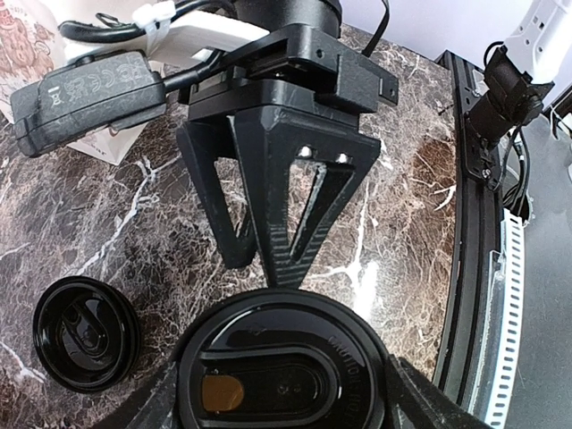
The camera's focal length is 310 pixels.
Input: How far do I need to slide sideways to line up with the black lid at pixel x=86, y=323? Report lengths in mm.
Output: 153 mm left
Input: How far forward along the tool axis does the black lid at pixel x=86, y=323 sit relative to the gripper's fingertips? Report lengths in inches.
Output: Approximately 3.3 in
